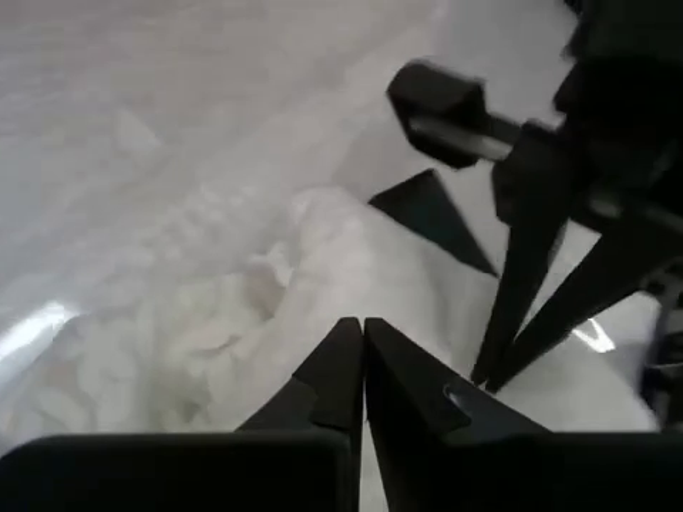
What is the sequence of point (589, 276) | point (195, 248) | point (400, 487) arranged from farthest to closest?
point (195, 248), point (589, 276), point (400, 487)

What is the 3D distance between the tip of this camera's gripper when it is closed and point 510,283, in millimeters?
90

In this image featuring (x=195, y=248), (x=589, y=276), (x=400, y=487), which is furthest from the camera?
(x=195, y=248)

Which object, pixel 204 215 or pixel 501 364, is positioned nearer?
pixel 501 364

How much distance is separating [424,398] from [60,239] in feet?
0.68

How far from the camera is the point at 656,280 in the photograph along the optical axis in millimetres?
157

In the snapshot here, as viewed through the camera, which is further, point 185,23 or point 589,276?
point 185,23

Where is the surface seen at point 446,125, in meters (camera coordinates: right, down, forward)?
(0.042, -0.053, 0.190)

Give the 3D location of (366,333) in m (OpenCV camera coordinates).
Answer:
(0.005, 0.016, 0.097)

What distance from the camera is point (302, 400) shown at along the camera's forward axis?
6.6 centimetres

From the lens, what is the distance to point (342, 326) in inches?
3.94

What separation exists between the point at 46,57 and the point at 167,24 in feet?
0.27

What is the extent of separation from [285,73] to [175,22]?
7.9cm

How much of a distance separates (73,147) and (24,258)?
6.7 centimetres

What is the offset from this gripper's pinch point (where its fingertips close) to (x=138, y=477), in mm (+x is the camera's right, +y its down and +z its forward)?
(-20, -3, -75)

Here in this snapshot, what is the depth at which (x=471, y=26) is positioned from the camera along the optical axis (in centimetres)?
47.3

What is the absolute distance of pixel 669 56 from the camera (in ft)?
0.39

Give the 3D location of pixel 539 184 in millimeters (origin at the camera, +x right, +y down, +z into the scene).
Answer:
(72, -26, 170)

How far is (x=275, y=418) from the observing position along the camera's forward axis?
61 mm

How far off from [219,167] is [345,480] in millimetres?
255

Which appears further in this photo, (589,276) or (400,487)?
(589,276)

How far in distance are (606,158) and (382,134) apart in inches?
8.15

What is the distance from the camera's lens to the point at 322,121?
324 millimetres

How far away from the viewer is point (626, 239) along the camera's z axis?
0.16 meters

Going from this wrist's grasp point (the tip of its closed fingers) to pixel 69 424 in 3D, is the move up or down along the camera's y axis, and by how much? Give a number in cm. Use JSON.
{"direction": "down", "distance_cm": 4.7}

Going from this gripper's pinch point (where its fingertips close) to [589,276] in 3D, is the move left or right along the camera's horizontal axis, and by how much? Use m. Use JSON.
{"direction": "right", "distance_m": 0.080}

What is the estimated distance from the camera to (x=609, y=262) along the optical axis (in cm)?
15.8
